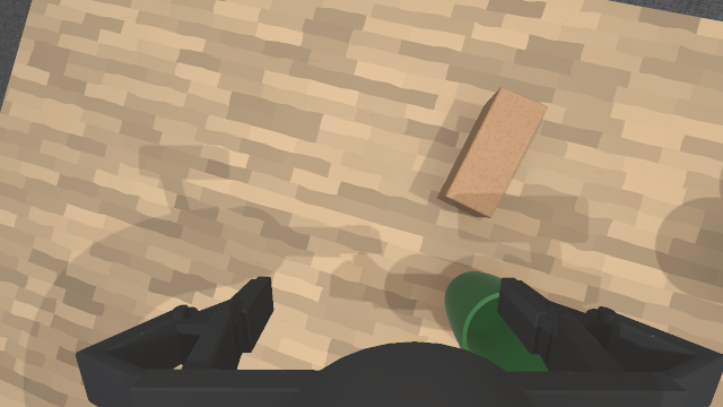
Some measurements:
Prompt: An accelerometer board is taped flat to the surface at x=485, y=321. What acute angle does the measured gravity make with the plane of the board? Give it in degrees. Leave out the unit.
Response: 90

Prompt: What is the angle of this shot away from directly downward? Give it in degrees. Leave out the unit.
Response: 6

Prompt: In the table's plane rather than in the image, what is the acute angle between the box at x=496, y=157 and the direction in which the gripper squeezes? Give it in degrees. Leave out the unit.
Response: 63

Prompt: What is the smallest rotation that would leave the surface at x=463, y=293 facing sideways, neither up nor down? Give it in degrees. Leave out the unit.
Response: 2

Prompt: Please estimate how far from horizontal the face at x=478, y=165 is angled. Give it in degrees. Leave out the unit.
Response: 0

